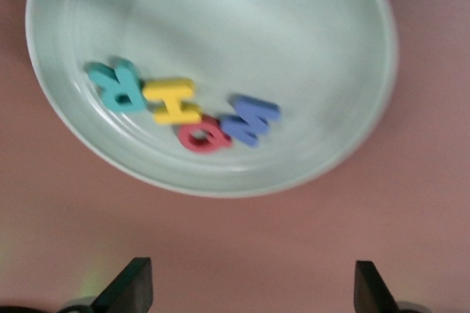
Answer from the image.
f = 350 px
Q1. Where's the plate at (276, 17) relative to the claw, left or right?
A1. Right.

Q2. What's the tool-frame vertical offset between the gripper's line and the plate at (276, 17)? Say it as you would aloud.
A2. Up: thirteen centimetres.

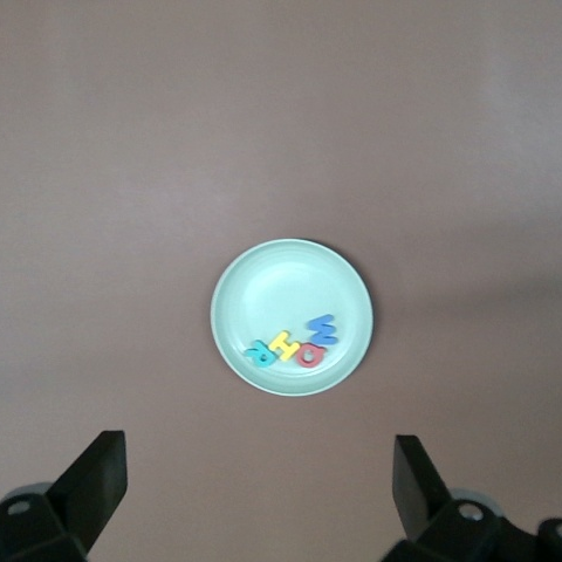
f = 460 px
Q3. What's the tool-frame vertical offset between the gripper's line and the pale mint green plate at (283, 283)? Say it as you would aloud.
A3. Up: three centimetres.

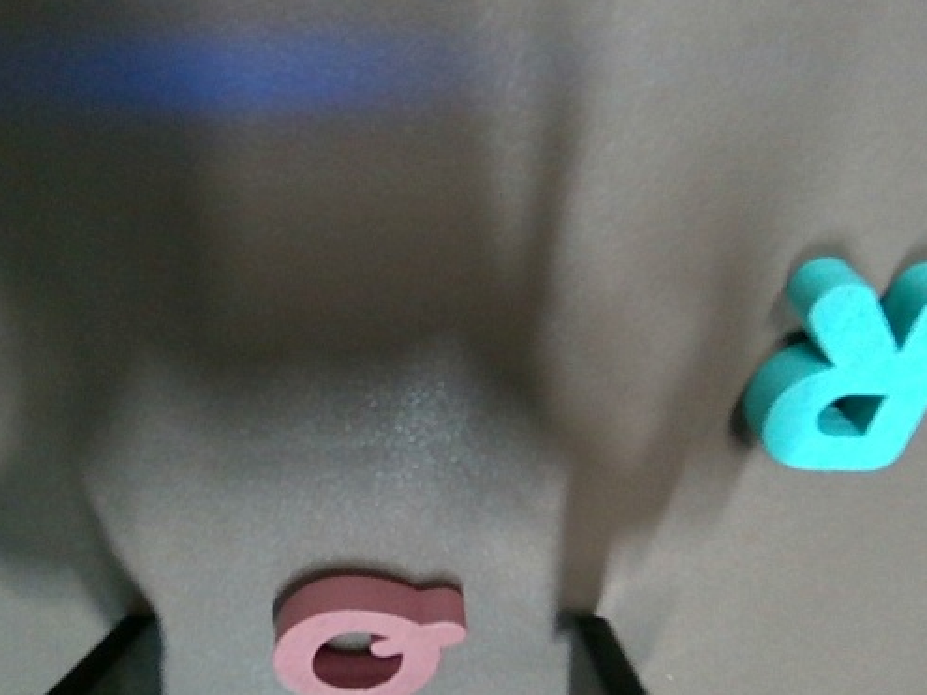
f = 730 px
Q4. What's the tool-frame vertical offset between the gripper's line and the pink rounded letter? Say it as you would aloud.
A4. Up: two centimetres.

